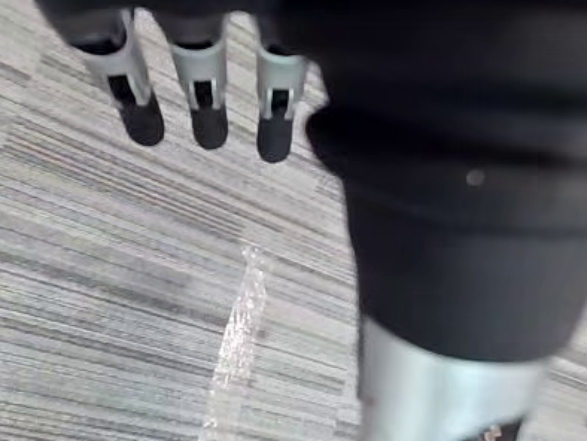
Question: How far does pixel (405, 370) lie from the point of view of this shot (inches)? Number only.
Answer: 2.6

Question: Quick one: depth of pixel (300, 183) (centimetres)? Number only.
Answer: 62.2

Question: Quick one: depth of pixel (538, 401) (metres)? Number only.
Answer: 0.816

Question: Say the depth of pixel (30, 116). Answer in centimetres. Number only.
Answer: 47.3

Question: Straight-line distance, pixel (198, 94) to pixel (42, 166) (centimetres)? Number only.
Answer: 37.6

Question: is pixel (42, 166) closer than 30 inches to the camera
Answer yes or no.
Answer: yes

